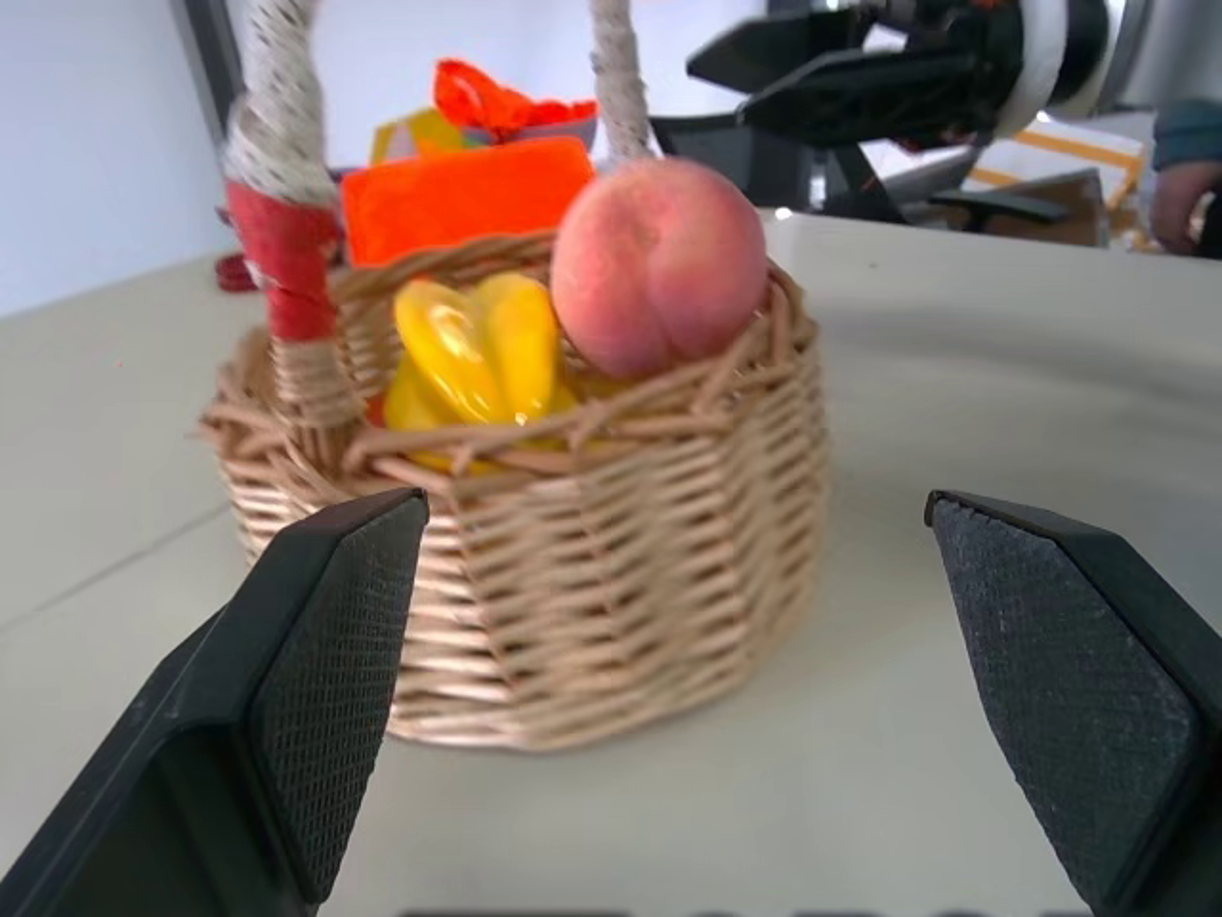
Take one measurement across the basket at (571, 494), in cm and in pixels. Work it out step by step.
Real span ≈ 17.5 cm
Opposite edges: (222, 473), (825, 510)
Span in the image = √((825 − 222)² + (510 − 473)²) = 604 px
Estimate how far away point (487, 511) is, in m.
0.177
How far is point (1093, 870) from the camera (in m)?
0.069
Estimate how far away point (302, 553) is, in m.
0.074
